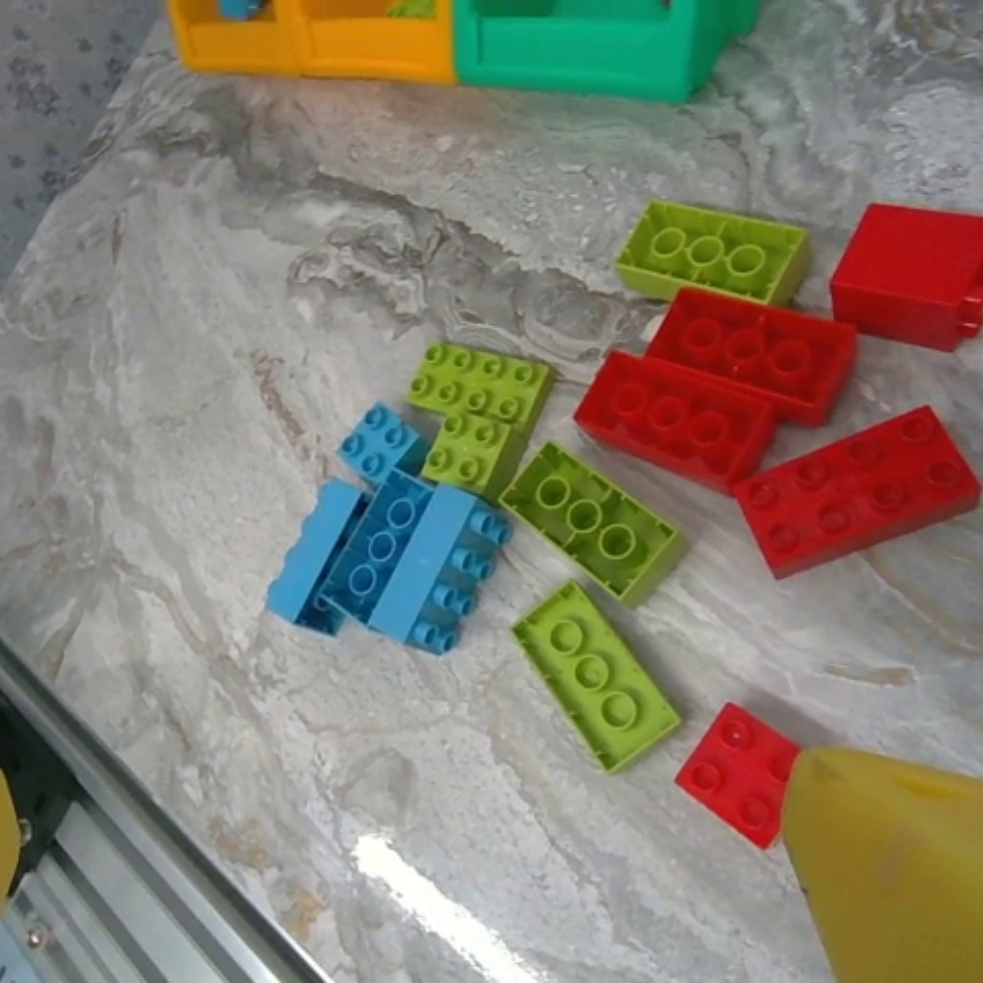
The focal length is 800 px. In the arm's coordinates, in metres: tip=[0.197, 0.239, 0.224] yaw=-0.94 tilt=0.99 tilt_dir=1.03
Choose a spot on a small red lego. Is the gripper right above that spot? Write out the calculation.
Small red lego: at (740, 773)
Going straight down, the gripper lands at: (733, 835)
Offset right in the picture ≈ 0.008 m
Offset up in the picture ≈ 0.018 m
Picture right, in the arm's axes = (cos(yaw), sin(yaw)) = (cos(-0.94), sin(-0.94)) = (0.590, -0.808)
Picture up, in the arm's axes = (-sin(yaw), cos(yaw)) = (0.808, 0.590)
Move = offset right * picture right + offset up * picture up = 0.008 * (0.590, -0.808) + 0.018 * (0.808, 0.590) = (0.019, 0.004) m
Target = tip + move = (0.197, 0.239) + (0.019, 0.004) = (0.216, 0.243) m
Length of the move = sqrt(0.019^2 + 0.004^2) = 0.019 m
Lined up (within 0.02 m)? 0.019 < 0.02, so yes
